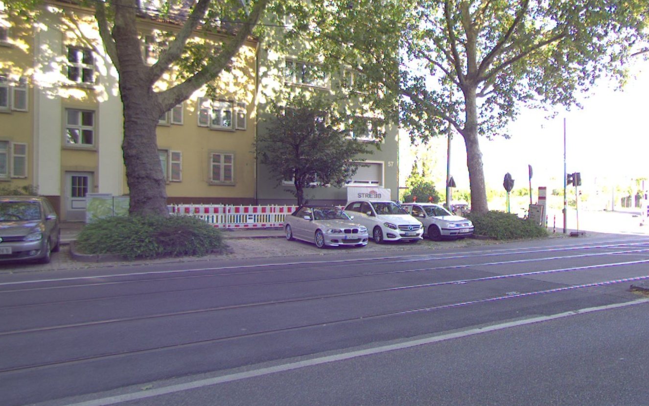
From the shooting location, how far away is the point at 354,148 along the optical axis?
2629 cm

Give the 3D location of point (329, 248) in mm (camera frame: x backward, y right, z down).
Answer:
(-15444, 200, 1375)

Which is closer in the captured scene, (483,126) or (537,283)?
(537,283)

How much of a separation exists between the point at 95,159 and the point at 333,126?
13.2 m

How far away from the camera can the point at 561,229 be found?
21.9m

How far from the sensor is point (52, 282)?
8.64 meters

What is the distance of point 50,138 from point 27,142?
92 centimetres

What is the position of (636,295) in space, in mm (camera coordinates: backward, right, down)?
(-6820, 4691, 1332)

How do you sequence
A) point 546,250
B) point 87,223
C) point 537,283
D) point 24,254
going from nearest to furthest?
point 537,283 < point 24,254 < point 546,250 < point 87,223

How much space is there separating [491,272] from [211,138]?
69.6ft

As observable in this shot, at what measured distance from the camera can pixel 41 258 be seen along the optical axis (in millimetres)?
12435

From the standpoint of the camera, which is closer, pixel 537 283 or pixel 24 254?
pixel 537 283

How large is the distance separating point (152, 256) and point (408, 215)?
9064 millimetres

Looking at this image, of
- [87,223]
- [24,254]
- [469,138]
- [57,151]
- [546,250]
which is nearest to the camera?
[24,254]

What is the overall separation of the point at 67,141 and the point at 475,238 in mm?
19585

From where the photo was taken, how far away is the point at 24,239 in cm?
1185

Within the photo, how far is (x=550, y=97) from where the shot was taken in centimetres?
2461

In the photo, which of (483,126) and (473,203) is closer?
(473,203)

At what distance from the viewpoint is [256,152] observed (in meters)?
28.4

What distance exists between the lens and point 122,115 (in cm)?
1466

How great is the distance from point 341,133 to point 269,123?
4761 mm

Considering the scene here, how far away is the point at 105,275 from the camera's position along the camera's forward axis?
926cm

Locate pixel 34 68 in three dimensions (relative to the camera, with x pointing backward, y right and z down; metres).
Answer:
(-23.79, -13.29, -5.98)
